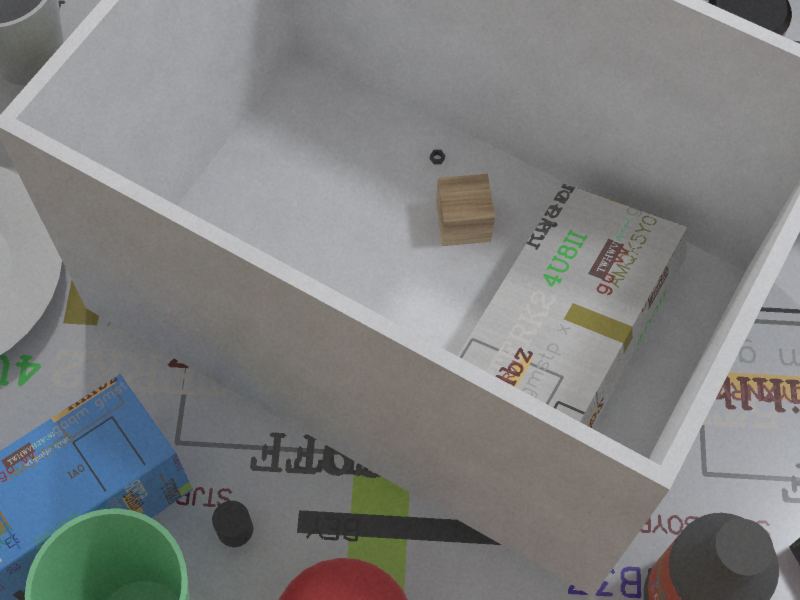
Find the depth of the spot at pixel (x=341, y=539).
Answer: 75.6 centimetres
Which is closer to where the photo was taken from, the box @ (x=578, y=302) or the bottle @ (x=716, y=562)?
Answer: The bottle
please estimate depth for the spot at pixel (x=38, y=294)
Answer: 81.1 centimetres
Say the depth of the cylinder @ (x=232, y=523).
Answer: 73.5 centimetres
